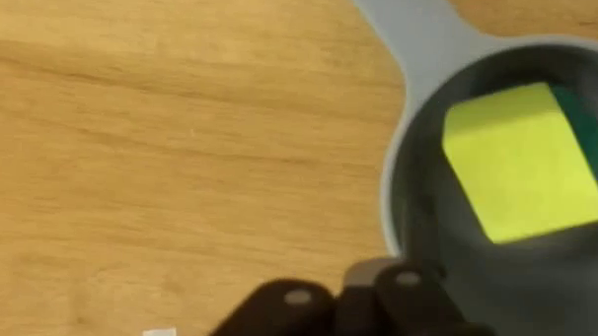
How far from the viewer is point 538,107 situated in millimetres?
167

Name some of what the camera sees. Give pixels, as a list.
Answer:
- grey cup (538, 296)
- yellow block (529, 177)
- green block (587, 132)

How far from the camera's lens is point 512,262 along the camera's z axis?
23.3 cm

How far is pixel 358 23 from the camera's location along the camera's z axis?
23.7cm

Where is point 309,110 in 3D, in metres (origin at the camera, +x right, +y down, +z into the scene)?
(0.004, -0.019, 0.247)

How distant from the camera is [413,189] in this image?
0.209m

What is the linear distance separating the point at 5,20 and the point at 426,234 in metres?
0.181

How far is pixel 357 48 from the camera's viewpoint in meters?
0.238

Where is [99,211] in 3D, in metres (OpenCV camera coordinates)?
(-0.070, 0.015, 0.270)

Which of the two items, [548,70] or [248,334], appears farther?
[548,70]

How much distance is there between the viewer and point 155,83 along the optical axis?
25.5 cm

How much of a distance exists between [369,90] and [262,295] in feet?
0.433

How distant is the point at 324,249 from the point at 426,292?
13.8 cm

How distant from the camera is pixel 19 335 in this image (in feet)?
0.946

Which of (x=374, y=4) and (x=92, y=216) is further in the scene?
(x=92, y=216)

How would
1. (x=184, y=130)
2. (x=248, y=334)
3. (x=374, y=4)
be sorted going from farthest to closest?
(x=184, y=130) → (x=374, y=4) → (x=248, y=334)

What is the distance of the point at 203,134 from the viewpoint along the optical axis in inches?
10.06

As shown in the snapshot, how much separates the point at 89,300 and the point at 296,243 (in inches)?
3.20
